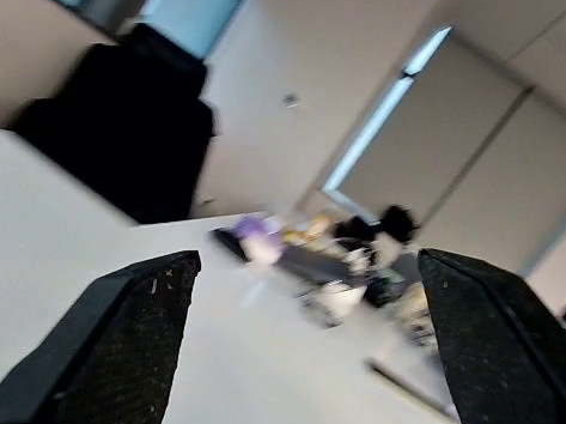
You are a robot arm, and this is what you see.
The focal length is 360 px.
Estimate the camera's range to the spot at pixel (333, 312). Round it.

Around 32 inches.

Is it the spot at pixel (263, 224) or the spot at pixel (139, 292) that's farther from the camera?

The spot at pixel (263, 224).

Which of the spot at pixel (437, 411) and the spot at pixel (442, 347) is at the greater distance from the camera?

The spot at pixel (437, 411).

What depth does the camera see the spot at pixel (430, 394) at? Round it.

Around 29 inches.

Estimate the distance from the camera to the spot at pixel (448, 338). Round it.

Around 3 inches.

